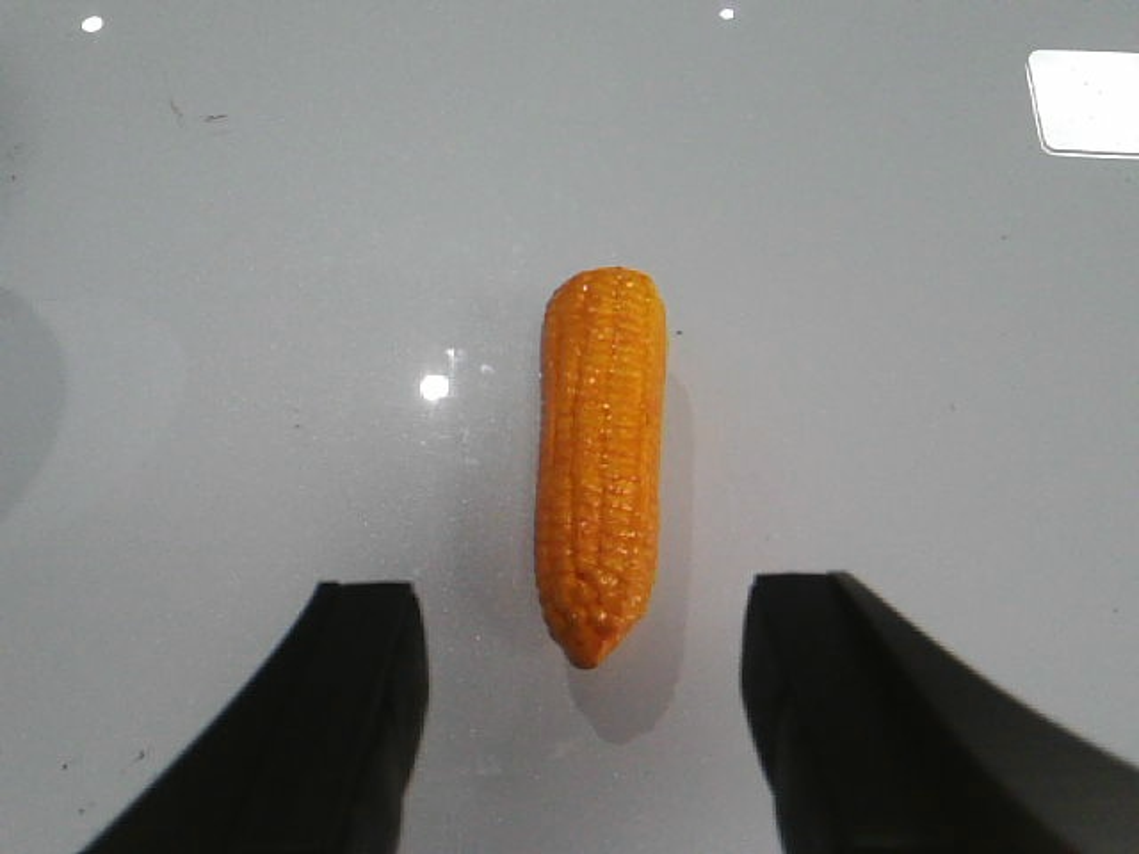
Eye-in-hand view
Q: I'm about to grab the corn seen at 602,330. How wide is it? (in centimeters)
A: 3.7 cm
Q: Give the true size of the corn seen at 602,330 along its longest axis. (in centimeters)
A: 13.1 cm
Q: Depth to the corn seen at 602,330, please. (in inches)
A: 11.4 in
